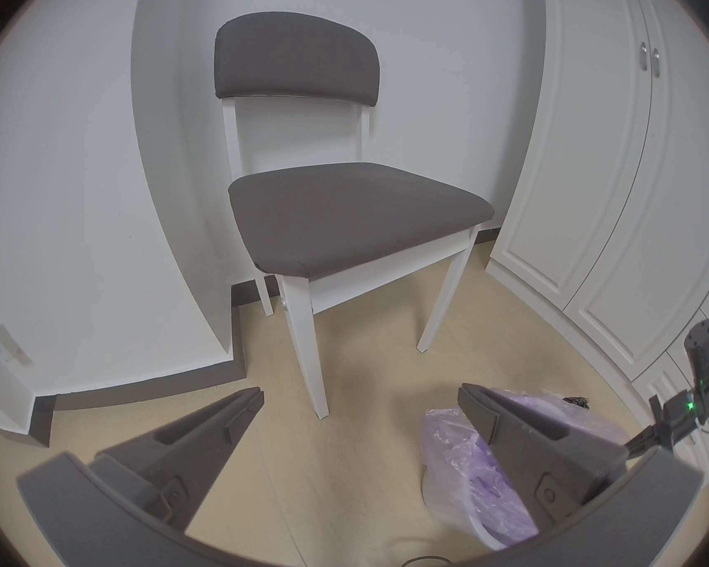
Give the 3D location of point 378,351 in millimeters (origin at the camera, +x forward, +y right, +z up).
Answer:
(596, 70, -193)

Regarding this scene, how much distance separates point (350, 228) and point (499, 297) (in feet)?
2.880

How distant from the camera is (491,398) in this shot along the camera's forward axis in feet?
0.222

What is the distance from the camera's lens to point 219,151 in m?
0.415

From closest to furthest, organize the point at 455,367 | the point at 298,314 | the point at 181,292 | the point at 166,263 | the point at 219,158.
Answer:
the point at 298,314 < the point at 166,263 < the point at 181,292 < the point at 219,158 < the point at 455,367

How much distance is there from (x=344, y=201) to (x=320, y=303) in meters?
0.126

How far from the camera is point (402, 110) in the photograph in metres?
0.540

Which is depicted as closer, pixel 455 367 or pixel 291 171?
pixel 291 171

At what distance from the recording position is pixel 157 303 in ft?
0.971

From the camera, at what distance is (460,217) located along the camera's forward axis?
0.261 meters

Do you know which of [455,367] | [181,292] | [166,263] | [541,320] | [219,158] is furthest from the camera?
[541,320]

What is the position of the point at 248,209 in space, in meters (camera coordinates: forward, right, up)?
(0.235, -0.127, 0.089)

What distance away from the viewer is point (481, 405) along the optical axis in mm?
69

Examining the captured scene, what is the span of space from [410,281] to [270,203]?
701 mm

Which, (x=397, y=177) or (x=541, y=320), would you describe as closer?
(x=397, y=177)

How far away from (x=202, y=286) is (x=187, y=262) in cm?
7.7

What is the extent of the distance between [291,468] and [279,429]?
91 millimetres

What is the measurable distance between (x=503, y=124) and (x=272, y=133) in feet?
3.257

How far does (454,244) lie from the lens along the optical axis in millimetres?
342

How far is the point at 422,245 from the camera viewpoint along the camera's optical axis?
0.944ft

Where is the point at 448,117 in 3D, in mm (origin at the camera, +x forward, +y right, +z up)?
(610, 333, 593)

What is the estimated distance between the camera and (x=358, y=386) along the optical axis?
510mm

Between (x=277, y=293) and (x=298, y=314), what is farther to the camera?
(x=277, y=293)
